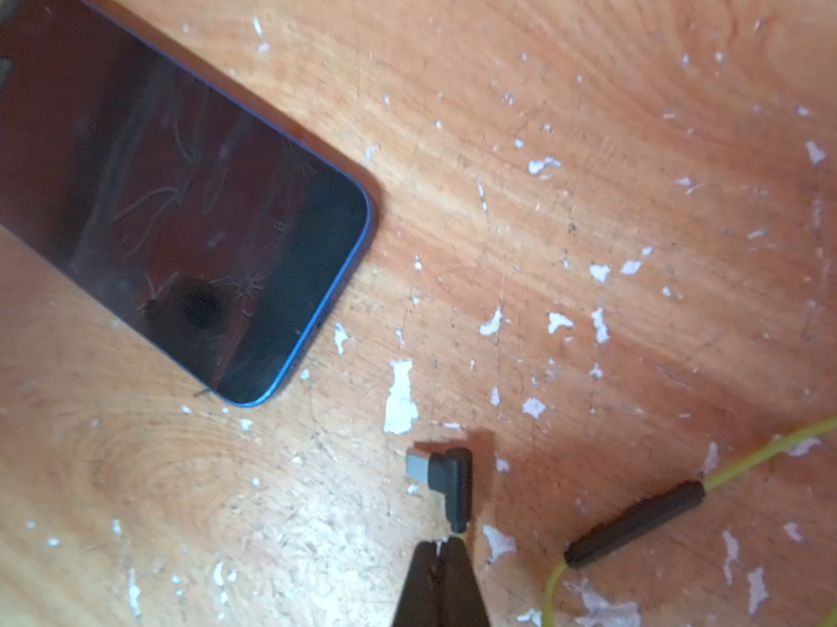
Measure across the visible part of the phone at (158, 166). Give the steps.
Real size ≈ 7.3 cm
Edges: (80, 286), (212, 86)
Size in pixels = √((212 − 80)² + (286 − 86)²) = 240 px
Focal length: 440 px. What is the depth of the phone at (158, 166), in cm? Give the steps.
Depth = focal length × real size / size in pixels = 440 × 7.3 / 240 = 13.4 cm
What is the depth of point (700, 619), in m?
0.110
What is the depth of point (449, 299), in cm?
12.6
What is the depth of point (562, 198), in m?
0.123
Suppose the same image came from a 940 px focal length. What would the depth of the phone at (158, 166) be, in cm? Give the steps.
Depth = focal length × real size / size in pixels = 940 × 7.3 / 240 = 28.6 cm
